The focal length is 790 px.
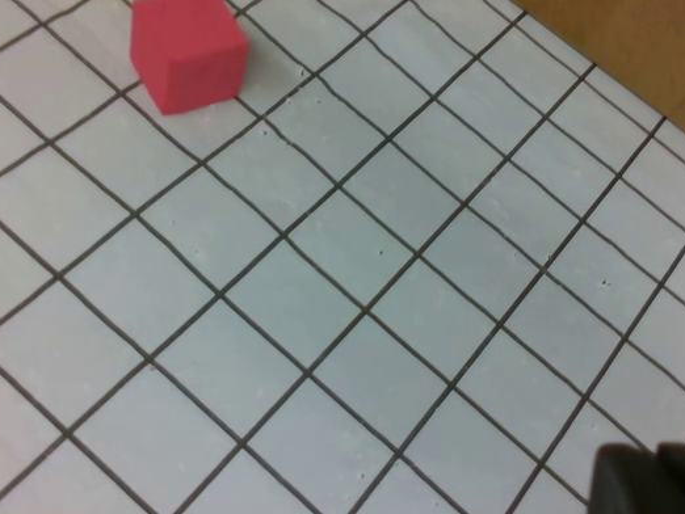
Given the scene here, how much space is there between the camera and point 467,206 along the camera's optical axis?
1.215 feet

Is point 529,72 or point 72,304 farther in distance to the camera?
point 529,72

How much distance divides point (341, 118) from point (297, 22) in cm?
5.7

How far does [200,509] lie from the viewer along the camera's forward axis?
0.275 meters

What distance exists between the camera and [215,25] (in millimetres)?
324

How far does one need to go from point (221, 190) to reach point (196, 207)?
0.014 metres

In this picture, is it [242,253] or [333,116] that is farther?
[333,116]

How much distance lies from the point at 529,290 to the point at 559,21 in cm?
16.0

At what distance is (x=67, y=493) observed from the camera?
0.266 meters

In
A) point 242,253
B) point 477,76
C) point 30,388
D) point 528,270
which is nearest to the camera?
point 30,388

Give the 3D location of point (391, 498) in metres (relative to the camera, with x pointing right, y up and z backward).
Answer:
(0.018, -0.091, -0.296)

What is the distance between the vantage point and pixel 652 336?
0.367 m

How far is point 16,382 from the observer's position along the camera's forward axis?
0.278 metres

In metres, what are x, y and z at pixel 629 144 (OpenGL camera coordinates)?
(0.148, 0.058, -0.419)

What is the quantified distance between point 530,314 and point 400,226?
69mm

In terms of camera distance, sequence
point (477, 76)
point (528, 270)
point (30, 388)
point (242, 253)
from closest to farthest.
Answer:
1. point (30, 388)
2. point (242, 253)
3. point (528, 270)
4. point (477, 76)

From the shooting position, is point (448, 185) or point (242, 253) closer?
point (242, 253)

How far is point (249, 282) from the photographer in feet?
1.051

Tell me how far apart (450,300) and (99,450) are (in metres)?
0.157

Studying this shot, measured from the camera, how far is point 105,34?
0.357 m

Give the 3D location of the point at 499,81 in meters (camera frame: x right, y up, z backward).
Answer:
(0.080, 0.089, -0.413)

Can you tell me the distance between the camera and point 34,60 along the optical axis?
340 mm

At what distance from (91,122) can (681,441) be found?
0.285 meters
